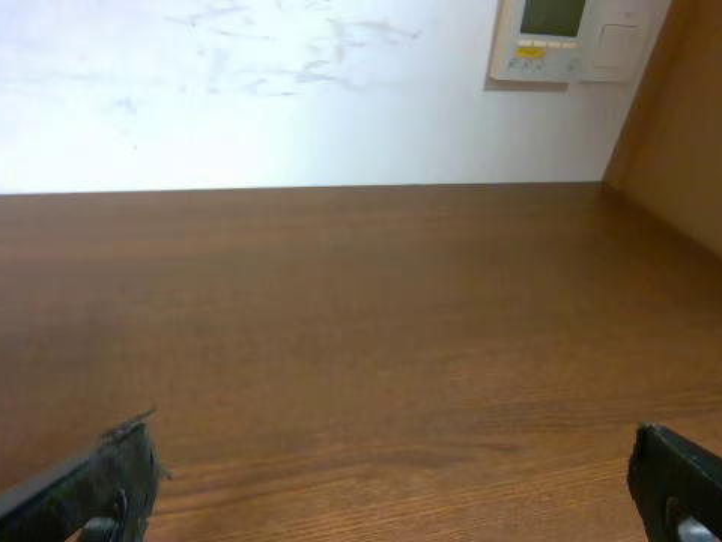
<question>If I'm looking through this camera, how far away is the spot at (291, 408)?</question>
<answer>32.4 centimetres</answer>
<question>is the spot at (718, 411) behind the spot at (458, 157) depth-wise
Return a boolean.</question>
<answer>False</answer>
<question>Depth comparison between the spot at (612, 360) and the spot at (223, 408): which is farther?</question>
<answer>The spot at (612, 360)</answer>
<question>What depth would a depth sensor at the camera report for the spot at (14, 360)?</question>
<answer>35.0 centimetres</answer>
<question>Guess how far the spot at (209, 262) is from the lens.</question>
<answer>46.7 centimetres</answer>
